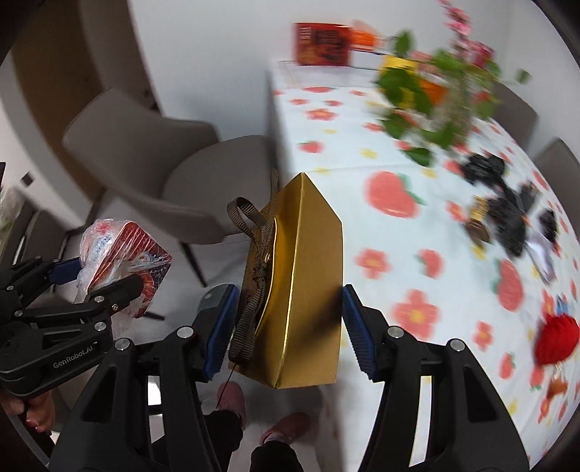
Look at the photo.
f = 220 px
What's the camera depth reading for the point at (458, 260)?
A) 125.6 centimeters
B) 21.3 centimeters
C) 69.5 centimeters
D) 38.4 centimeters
B
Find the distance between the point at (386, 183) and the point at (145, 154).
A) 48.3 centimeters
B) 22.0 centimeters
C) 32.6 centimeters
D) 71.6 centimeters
D
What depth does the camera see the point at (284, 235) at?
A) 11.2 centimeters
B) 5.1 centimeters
A
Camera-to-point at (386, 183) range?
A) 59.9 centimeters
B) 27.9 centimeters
B
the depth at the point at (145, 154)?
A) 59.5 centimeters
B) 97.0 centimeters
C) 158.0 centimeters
A
